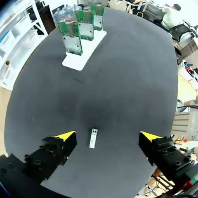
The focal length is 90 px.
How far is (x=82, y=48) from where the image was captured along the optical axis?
219mm

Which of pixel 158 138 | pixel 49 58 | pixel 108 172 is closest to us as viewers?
pixel 158 138

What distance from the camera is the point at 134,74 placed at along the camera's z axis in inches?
10.36

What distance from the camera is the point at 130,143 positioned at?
215 mm

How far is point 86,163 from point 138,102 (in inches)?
9.51

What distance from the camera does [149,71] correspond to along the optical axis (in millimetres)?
269

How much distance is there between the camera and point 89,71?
0.859 feet

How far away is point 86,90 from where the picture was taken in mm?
248

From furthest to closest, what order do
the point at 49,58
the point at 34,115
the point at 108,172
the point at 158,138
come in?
the point at 49,58 → the point at 34,115 → the point at 108,172 → the point at 158,138

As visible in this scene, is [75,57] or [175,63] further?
[175,63]

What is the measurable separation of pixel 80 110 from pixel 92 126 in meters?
0.055

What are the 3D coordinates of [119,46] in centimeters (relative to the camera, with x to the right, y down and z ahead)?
(7.5, -20.7, 28.8)

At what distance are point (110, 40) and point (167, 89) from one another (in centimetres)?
30.1

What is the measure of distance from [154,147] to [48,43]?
1.563 ft

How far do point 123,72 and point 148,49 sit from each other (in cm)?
19.9

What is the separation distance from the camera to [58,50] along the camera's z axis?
0.915ft

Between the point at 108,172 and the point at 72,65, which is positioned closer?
the point at 108,172

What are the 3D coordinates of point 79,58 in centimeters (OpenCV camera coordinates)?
(-6.4, -13.0, 25.0)

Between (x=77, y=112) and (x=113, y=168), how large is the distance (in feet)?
0.650

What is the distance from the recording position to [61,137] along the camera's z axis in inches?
3.23

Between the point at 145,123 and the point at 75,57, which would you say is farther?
the point at 75,57

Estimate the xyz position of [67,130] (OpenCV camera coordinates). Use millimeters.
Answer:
(-91, 87, 222)

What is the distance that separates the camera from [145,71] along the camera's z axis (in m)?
0.268
